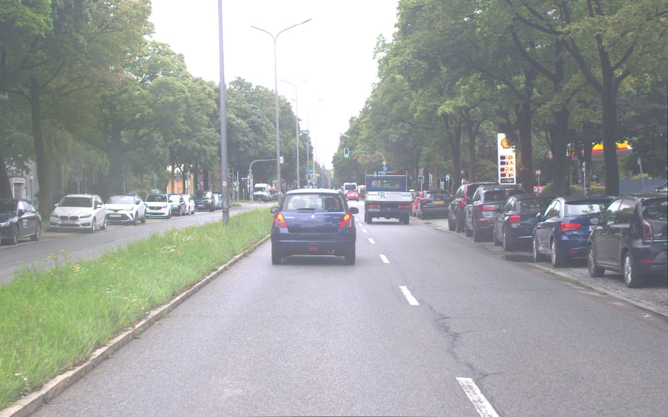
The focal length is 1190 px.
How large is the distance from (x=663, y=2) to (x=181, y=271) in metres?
14.7

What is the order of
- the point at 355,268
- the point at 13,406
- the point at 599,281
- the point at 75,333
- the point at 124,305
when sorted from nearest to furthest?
1. the point at 13,406
2. the point at 75,333
3. the point at 124,305
4. the point at 599,281
5. the point at 355,268

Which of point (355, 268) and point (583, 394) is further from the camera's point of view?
point (355, 268)

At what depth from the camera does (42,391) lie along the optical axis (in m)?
8.33

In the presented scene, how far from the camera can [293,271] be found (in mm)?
21973

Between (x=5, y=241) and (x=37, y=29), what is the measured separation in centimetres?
1067

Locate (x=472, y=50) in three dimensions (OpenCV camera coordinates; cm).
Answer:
(447, -485, 3785)

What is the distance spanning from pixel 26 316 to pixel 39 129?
55.7 meters

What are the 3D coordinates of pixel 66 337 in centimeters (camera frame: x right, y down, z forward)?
(-212, 106, 952)

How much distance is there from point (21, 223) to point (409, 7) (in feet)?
53.3

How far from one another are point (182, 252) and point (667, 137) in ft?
215

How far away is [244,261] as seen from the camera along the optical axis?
23901 millimetres

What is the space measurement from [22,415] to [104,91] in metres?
53.9

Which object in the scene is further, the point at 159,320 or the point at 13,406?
the point at 159,320

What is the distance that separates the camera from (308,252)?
22571 millimetres

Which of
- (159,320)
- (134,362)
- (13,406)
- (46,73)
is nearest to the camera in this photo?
(13,406)

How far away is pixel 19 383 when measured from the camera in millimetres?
8021

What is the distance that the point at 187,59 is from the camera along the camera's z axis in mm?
74400

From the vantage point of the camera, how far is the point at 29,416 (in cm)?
767

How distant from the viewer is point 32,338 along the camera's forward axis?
902cm

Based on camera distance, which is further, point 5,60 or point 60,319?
point 5,60

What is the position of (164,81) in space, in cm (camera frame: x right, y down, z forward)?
(-993, -725, 7078)

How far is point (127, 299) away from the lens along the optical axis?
38.5ft
